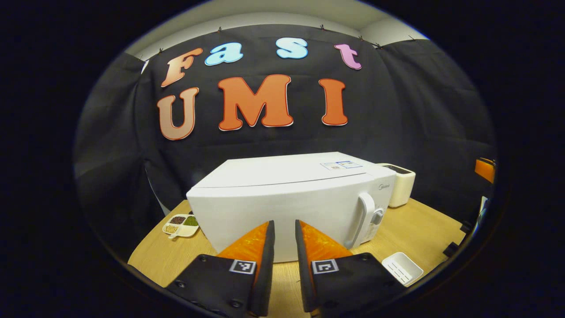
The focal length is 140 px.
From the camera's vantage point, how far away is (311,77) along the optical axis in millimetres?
612

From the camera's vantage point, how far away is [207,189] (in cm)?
20.9

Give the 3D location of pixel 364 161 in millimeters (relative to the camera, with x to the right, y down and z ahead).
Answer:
(227, 2, 341)

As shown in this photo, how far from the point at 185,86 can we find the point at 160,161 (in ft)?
1.857

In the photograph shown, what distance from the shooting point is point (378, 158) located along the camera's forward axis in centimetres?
72.4

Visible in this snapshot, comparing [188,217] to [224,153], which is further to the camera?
[224,153]

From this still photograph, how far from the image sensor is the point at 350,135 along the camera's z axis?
0.688 meters

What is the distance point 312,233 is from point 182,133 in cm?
81.6

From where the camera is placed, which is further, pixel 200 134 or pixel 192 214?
pixel 200 134

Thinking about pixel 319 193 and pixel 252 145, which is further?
pixel 252 145

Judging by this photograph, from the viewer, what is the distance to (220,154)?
2.223 feet

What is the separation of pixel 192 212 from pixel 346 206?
630 mm

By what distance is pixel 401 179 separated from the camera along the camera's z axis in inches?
14.80

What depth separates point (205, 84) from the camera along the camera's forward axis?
0.578 metres

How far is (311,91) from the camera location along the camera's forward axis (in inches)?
24.77

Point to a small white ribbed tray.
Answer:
(402, 268)

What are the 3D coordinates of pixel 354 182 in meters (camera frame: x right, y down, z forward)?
(0.124, 0.043, 0.216)

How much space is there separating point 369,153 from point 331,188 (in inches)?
26.58

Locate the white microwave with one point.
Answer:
(282, 194)
